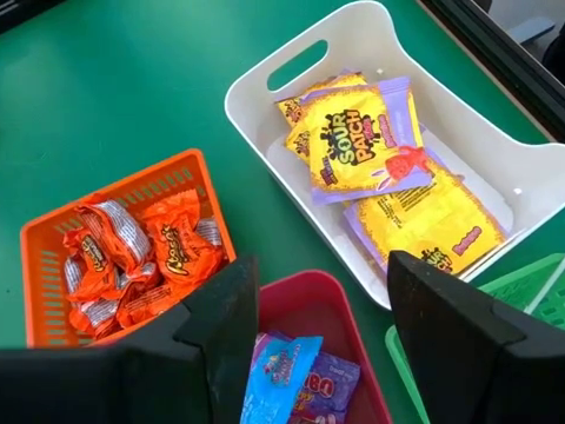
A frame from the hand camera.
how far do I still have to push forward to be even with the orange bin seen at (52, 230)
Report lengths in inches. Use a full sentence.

Along the gripper's pointing direction, the orange bin seen at (52, 230) lies ahead of the fingertips by 7.0 in.

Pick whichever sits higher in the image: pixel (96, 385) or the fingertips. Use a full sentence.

The fingertips are higher in the image.

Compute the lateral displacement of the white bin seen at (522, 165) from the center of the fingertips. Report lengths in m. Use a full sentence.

Taken left-right from the claw, the white bin seen at (522, 165) is located 0.136 m to the right.

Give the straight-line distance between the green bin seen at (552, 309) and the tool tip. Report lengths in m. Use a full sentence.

The gap between the jaw tips and the green bin seen at (552, 309) is about 0.200 m.

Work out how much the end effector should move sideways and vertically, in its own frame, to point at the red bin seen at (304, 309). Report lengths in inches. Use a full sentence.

The sideways and vertical offset from the gripper's axis to the red bin seen at (304, 309) is 0.1 in to the right and 4.2 in down.

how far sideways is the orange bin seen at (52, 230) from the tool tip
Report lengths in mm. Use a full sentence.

The arm's lateral step to align the jaws with the orange bin seen at (52, 230) is 193 mm to the left.

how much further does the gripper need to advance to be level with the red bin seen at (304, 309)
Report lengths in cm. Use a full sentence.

For the fingertips to be even with the red bin seen at (304, 309), the arm must advance 13.8 cm.

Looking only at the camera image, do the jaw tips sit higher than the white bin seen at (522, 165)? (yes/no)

No.

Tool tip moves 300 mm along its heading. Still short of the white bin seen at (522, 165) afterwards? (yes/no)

No.

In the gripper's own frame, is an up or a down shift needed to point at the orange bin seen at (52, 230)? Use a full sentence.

To aim directly at the orange bin seen at (52, 230), the end effector must shift, in its own frame, down.

